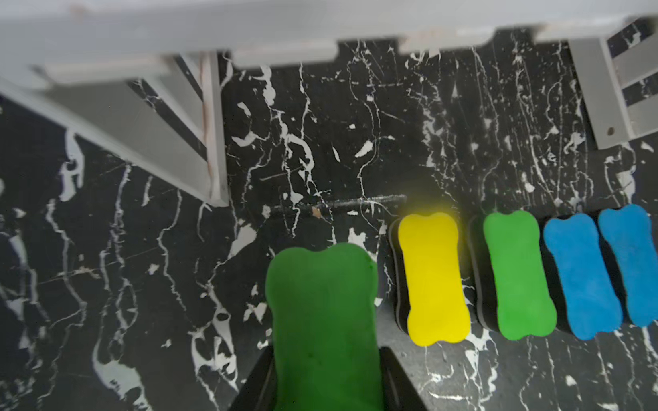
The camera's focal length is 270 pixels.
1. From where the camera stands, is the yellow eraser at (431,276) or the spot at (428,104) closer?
The yellow eraser at (431,276)
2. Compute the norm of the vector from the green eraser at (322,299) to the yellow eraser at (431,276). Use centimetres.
9.6 centimetres
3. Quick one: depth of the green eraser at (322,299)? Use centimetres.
8.8 centimetres
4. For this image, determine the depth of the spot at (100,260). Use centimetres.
16.2 centimetres
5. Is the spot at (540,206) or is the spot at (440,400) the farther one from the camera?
The spot at (540,206)
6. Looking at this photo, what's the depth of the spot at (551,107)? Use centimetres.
20.4 centimetres
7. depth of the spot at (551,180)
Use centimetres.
19.6 centimetres
